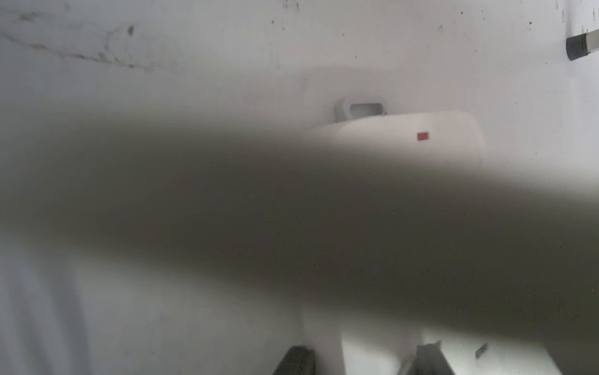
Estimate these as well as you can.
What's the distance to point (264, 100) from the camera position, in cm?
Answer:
10.5
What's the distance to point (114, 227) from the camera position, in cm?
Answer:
8.9
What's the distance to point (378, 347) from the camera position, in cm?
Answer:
8.9
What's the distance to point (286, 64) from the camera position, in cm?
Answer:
10.7
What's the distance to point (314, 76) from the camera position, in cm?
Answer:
11.3
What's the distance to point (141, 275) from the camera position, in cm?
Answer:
9.3
